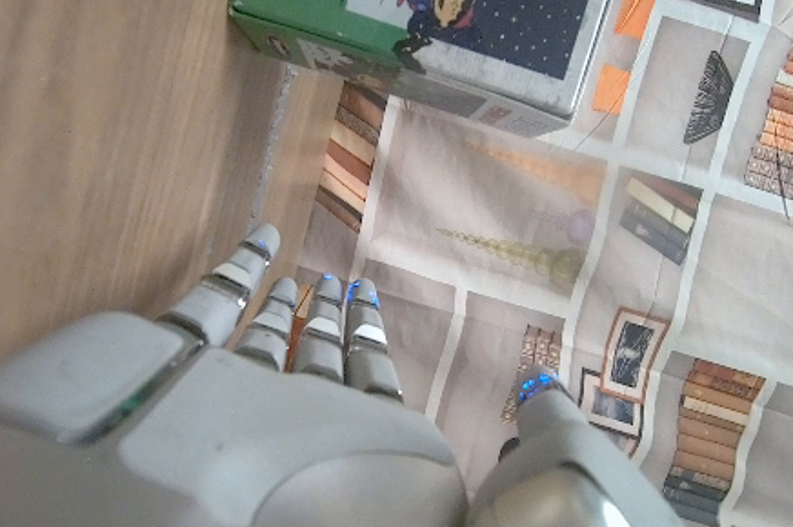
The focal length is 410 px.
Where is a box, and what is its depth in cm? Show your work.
Location: (453, 19)
Edge pixels: (248, 35), (597, 35)
Size in the image = 597 - 248 = 349 px
Real size ~ 15.2 cm
Distance from the camera = focal length * real size / size in the image = 410 * 15.2 / 349 = 17.9 cm
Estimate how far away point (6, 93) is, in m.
0.084
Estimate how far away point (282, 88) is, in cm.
26.9
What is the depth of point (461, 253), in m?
0.555
